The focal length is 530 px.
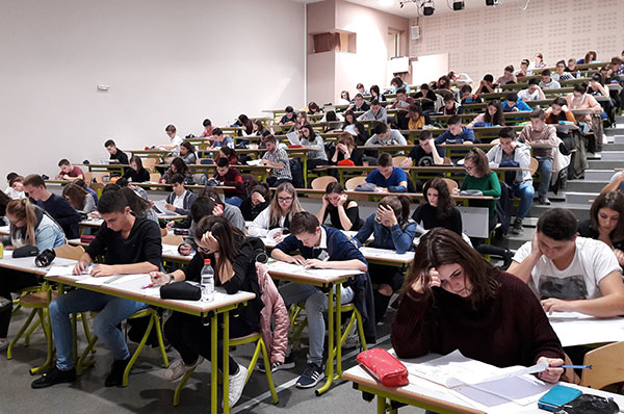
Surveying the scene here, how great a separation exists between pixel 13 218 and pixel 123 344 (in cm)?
155

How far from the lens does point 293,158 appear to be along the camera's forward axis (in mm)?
8852

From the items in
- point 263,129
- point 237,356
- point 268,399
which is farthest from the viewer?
point 263,129

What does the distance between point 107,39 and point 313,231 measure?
10991 mm

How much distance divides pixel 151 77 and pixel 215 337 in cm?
1191

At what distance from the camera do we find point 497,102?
8.69 metres

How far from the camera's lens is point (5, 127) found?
10.9 metres

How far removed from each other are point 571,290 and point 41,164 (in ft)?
37.4

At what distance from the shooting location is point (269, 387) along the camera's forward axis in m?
3.29

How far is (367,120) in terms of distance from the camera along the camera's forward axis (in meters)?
10.3

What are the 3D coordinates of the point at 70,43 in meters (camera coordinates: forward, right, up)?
(11.88, -5.39, 3.65)

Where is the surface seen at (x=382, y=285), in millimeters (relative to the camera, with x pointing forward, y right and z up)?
(4270, 563, -630)

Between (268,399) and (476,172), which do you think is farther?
(476,172)

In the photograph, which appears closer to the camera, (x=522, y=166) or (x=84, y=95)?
(x=522, y=166)

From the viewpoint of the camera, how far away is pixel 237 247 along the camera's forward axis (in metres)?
3.12

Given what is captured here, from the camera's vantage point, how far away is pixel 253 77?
16.0 metres

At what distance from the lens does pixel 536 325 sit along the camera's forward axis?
1.88 metres

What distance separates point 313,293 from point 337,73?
14622mm

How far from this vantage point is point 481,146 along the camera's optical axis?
7.10 metres

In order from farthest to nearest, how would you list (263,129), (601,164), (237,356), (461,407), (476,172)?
(263,129)
(601,164)
(476,172)
(237,356)
(461,407)

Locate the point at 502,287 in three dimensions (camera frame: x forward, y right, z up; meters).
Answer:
(1.91, 0.68, -0.29)

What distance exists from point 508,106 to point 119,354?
26.7 feet

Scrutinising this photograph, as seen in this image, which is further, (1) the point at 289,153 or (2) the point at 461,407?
(1) the point at 289,153
